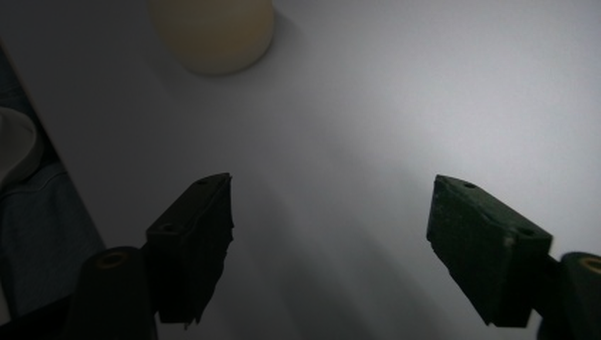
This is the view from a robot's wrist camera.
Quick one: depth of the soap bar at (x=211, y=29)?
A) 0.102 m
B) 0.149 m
B)

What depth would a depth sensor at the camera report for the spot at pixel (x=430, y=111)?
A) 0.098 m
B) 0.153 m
B)

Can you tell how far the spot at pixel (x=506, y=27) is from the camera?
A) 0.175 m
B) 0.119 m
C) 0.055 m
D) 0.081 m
A)

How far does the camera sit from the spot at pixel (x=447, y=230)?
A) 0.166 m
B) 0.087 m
B)

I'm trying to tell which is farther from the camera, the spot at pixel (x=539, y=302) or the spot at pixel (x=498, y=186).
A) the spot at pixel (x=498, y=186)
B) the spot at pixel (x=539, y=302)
A)

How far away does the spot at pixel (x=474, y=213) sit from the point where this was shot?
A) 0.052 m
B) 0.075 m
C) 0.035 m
B)

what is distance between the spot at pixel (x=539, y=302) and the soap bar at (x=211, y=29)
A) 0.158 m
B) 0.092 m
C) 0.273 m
A)

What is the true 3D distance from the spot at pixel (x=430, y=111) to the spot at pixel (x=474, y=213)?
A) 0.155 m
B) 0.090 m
B)

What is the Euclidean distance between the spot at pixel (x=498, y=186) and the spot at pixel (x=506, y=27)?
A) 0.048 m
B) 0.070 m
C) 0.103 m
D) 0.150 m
C)

